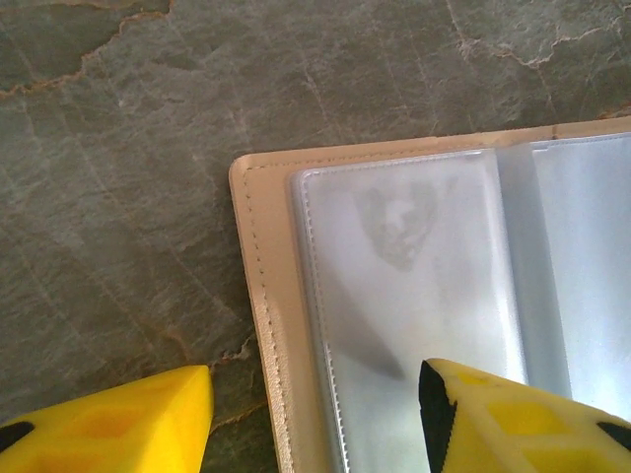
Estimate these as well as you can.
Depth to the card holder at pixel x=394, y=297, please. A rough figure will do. Roughly 0.10 m
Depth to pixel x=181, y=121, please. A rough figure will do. Roughly 0.09 m
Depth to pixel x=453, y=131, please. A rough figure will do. Roughly 0.11 m
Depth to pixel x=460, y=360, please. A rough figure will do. Roughly 0.10 m
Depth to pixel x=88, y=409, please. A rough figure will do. Roughly 0.07 m
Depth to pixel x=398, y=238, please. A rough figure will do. Roughly 0.10 m
